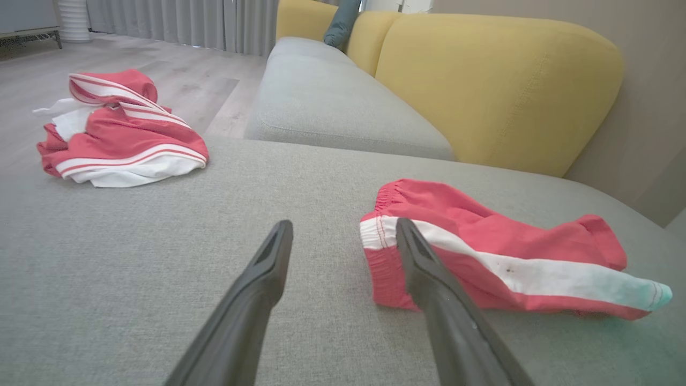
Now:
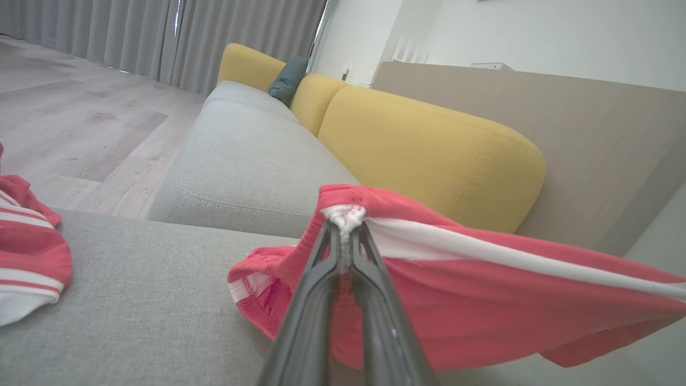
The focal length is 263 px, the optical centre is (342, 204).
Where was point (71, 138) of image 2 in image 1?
[170, 107]
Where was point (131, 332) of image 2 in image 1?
[249, 182]
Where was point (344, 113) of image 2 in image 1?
[400, 45]
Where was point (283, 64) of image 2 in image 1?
[335, 8]
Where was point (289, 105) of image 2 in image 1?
[345, 50]
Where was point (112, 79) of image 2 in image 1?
[189, 55]
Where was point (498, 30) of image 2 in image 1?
out of view
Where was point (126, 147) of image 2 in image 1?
[211, 110]
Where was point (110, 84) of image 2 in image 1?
[188, 60]
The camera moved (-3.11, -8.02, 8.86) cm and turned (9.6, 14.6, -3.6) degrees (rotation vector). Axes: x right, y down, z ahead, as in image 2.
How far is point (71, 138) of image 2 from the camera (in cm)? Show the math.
Match in image 1: (170, 107)
Lens distortion: too large to triangulate
Estimated depth ≈ 112.2 cm
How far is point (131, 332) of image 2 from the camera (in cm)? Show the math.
Match in image 1: (249, 182)
Lens distortion: too large to triangulate
Estimated depth ≈ 18.5 cm
